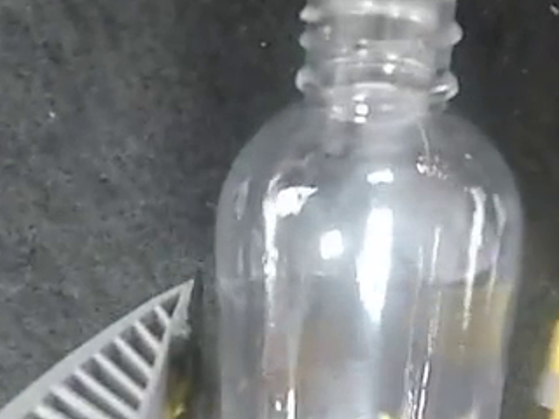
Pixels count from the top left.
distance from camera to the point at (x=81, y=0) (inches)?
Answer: Maybe 5.1 in.
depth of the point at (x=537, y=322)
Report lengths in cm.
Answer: Roughly 13.8 cm.
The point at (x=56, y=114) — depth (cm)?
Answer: Around 13.8 cm.
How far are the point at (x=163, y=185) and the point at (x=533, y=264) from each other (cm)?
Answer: My estimate is 6.7 cm.
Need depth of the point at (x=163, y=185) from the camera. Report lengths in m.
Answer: About 0.141 m from the camera.
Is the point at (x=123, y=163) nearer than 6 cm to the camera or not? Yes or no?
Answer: no
